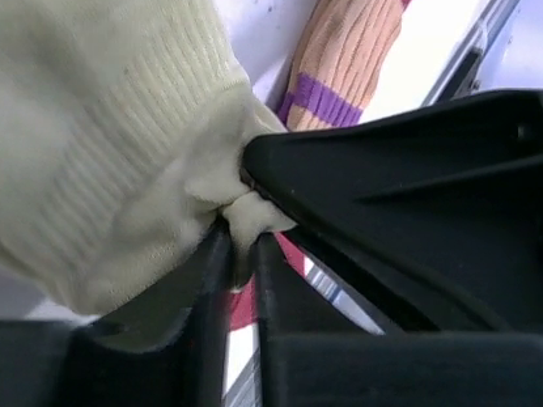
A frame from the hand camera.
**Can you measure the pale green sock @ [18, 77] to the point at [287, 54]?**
about 10.9 centimetres

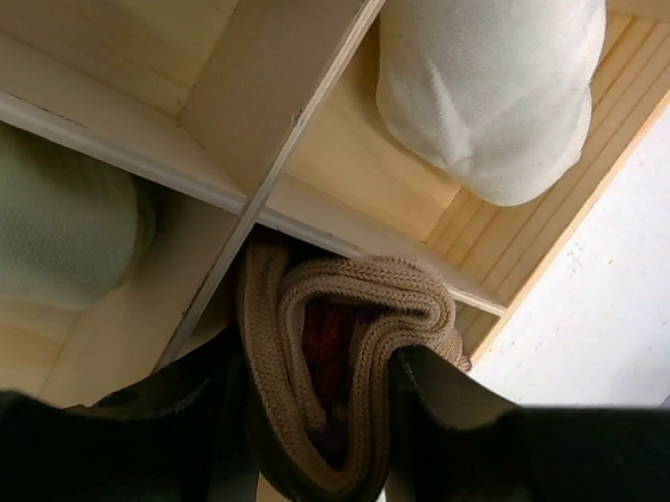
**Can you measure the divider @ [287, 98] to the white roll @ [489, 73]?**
about 4.6 centimetres

